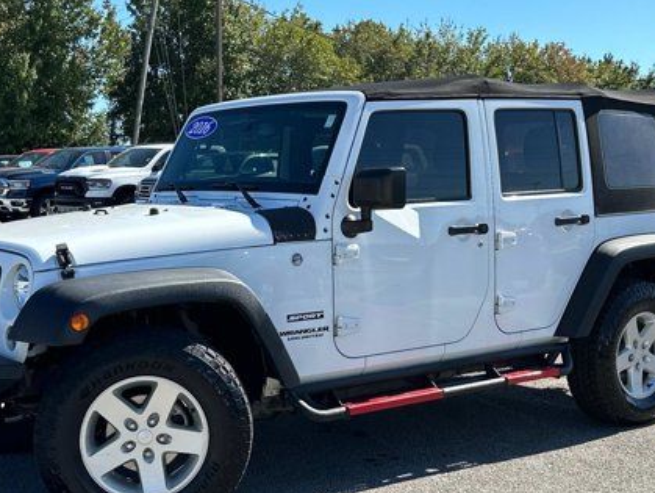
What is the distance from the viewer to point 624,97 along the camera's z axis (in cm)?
573

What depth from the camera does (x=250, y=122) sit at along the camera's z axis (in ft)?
16.4

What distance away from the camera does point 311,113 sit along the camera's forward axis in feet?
15.5

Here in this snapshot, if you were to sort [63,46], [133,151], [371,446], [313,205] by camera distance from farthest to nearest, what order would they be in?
[63,46], [133,151], [371,446], [313,205]

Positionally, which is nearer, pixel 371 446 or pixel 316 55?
pixel 371 446

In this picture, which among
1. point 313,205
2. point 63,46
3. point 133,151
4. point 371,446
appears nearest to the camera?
point 313,205

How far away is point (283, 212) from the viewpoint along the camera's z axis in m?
4.31

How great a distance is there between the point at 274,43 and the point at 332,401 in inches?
1629

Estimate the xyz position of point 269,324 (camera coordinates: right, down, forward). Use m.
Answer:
(-0.25, 0.34, 4.08)

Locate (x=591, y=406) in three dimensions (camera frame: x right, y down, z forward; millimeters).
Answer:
(1531, 925, 5463)

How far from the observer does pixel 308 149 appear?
460 cm

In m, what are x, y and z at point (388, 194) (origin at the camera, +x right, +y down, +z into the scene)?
(0.27, -0.23, 4.19)

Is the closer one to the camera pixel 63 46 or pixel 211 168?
pixel 211 168

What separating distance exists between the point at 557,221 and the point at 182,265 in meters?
2.25

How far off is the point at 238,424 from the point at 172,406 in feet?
0.95

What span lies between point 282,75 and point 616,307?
4037cm

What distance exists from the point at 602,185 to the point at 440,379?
1.54 metres

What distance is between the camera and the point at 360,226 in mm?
4389

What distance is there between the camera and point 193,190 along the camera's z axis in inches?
197

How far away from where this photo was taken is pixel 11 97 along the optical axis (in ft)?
122

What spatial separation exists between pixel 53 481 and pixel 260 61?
1652 inches

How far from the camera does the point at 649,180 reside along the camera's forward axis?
5780 mm

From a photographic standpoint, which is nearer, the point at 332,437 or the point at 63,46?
the point at 332,437
